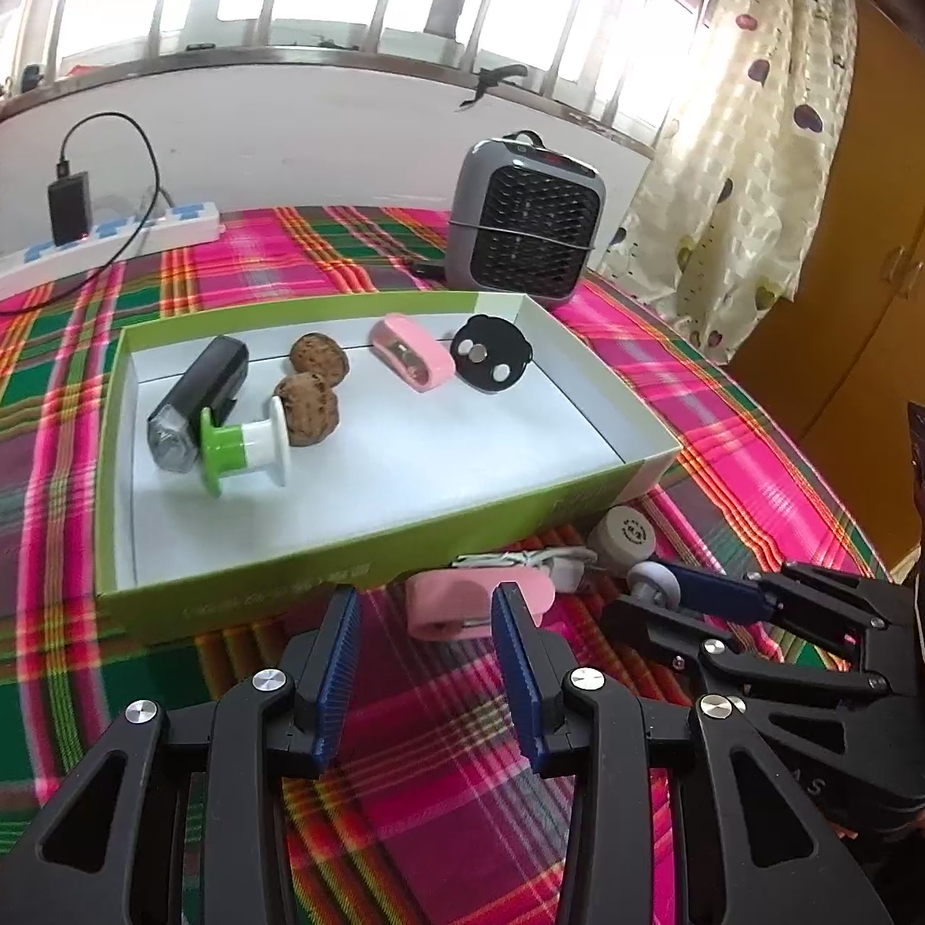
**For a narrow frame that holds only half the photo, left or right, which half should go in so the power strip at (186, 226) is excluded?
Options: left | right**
right

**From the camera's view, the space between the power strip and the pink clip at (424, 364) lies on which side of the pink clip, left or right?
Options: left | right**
left

